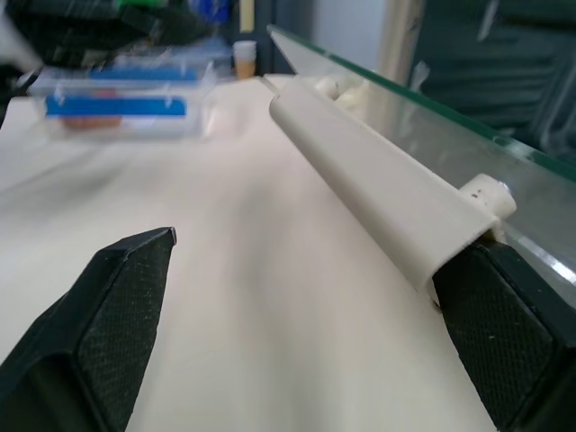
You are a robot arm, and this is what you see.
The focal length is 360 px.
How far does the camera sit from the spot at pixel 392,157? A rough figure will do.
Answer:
10 cm
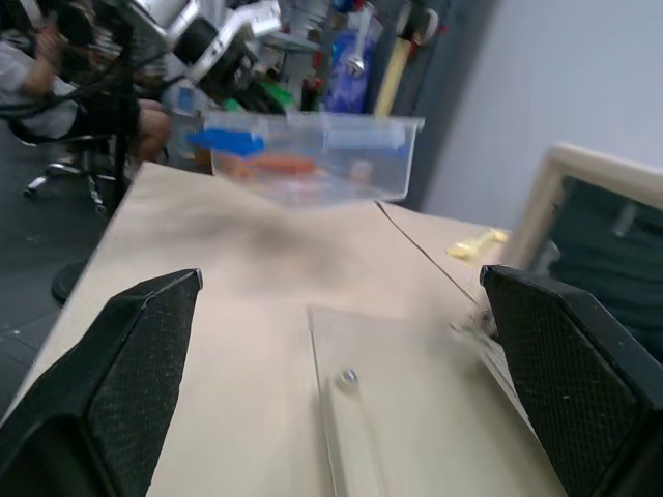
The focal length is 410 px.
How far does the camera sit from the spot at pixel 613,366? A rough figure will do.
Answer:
6 cm
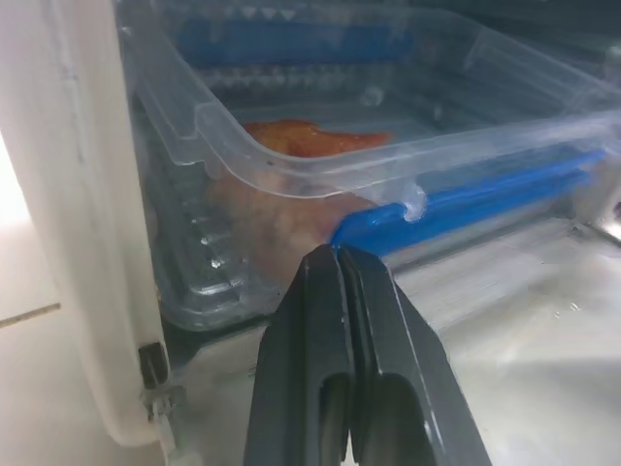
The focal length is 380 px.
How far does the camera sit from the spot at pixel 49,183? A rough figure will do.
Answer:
7 cm
